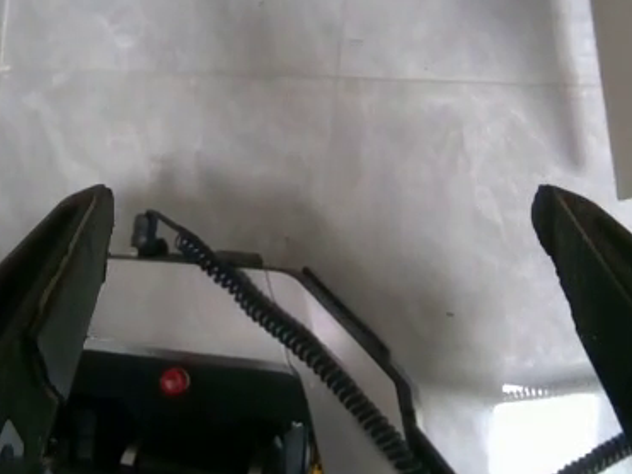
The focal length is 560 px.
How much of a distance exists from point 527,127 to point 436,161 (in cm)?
11.7

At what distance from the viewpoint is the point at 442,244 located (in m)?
0.737

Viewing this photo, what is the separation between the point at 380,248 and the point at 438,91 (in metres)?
0.218

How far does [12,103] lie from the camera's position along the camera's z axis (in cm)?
87.1

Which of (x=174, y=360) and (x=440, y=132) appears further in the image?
(x=440, y=132)

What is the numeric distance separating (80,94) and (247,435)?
1.932 ft

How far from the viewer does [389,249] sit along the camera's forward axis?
751mm

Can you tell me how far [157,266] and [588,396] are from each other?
1.745 feet

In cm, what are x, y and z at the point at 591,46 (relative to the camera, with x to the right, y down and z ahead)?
(33.9, -23.5, 70.3)

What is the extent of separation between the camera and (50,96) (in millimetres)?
857

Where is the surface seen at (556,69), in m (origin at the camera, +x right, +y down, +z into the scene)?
(0.298, -0.210, 0.711)

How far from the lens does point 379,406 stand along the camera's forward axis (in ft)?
1.687

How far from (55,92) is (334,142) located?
45.2 cm

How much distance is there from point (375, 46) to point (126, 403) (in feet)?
1.763

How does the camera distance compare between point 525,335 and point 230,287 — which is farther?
point 525,335

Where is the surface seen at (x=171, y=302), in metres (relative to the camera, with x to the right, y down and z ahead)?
(-0.140, 0.063, 0.542)

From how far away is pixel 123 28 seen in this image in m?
0.831

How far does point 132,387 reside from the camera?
0.552 m

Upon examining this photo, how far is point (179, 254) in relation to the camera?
556mm

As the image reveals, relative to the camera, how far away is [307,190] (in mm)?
772
